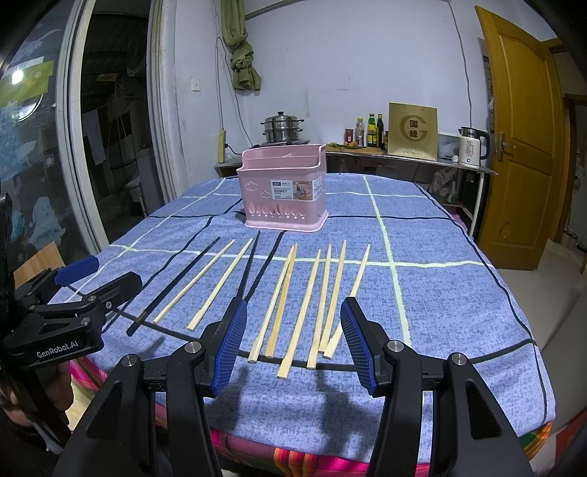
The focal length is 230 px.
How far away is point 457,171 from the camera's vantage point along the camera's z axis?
1176 millimetres

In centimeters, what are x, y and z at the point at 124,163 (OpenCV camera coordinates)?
(-233.7, -115.8, 235.6)

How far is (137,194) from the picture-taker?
7.068 feet

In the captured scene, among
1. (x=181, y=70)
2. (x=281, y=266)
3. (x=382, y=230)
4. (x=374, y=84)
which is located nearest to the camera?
(x=281, y=266)

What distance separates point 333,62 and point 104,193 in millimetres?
3403

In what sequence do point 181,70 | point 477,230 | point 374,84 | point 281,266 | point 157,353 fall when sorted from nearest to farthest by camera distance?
point 157,353
point 281,266
point 181,70
point 477,230
point 374,84

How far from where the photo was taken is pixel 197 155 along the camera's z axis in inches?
49.66

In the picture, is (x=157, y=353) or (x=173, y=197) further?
(x=173, y=197)

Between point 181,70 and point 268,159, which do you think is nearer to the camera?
point 268,159

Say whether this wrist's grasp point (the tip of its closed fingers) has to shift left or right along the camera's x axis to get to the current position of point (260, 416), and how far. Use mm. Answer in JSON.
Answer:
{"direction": "left", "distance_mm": 23}

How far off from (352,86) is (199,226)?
5.191ft

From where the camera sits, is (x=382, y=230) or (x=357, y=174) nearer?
(x=382, y=230)

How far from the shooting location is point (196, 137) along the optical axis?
1214 millimetres

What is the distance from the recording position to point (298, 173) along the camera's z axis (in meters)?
0.338

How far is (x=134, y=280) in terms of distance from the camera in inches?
5.47

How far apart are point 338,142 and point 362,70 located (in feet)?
2.062

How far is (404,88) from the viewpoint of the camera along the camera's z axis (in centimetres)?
119.2

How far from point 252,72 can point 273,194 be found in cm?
170.7

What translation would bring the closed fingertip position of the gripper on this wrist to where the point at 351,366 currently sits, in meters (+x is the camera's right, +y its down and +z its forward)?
(0.048, 0.062, 0.034)

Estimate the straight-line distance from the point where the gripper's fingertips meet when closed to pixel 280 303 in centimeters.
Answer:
11.1

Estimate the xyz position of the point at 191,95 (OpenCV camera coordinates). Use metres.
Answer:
(-0.629, -0.946, 1.077)

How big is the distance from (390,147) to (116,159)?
3346mm

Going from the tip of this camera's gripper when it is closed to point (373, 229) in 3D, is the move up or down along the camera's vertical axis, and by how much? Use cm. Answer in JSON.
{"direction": "up", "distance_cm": 6.4}

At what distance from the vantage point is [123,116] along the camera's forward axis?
1.989m

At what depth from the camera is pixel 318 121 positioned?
5.045 feet

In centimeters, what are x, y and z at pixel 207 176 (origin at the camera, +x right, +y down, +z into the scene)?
(-56.2, -46.9, 138.9)

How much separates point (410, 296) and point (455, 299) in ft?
0.191
